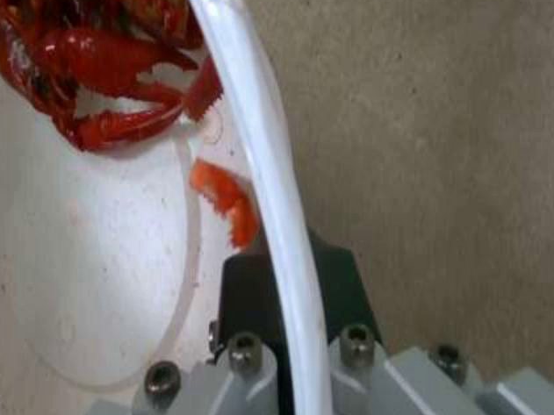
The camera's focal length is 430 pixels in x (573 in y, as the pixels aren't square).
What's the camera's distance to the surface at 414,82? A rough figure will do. Around 26 in.
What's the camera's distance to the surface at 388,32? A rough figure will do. Around 26 in.
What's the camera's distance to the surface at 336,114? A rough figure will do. Around 28 in.
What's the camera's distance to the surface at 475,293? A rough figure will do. Around 26 in.
